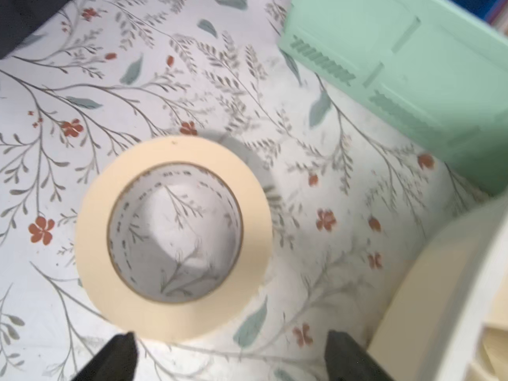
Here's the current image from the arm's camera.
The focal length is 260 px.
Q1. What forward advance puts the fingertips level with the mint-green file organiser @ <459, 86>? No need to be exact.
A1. Around 12cm forward.

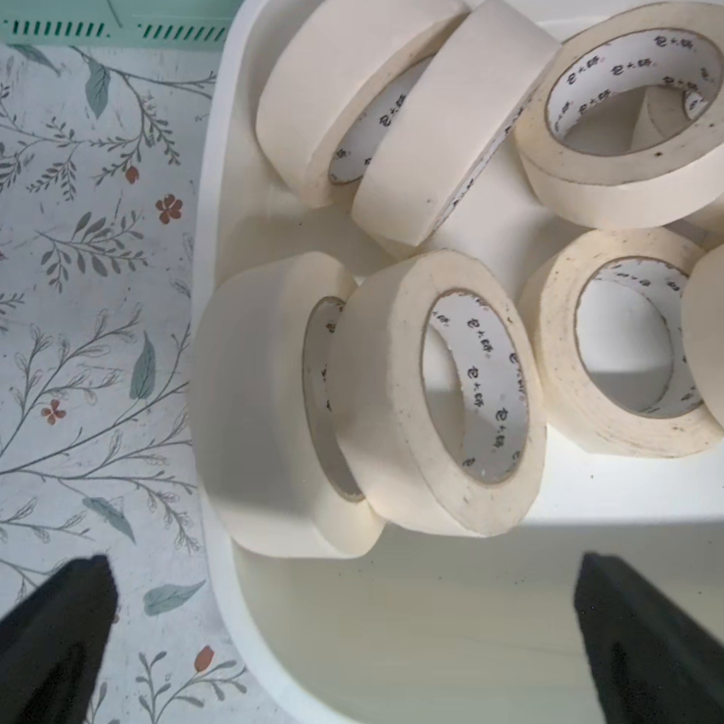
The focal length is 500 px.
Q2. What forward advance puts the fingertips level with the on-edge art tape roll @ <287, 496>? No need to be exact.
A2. Around 5cm forward.

